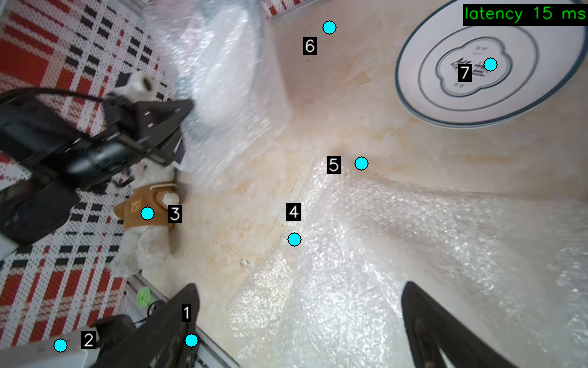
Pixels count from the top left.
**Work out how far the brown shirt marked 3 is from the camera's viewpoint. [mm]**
543

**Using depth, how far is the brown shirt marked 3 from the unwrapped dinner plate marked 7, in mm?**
732

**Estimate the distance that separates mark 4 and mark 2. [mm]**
417

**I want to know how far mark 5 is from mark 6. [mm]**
300

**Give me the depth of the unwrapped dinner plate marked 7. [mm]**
262

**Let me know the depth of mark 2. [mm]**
338

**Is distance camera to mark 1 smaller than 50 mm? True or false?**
False

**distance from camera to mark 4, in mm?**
357

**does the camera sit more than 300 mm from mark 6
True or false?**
True

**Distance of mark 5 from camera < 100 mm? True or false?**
False

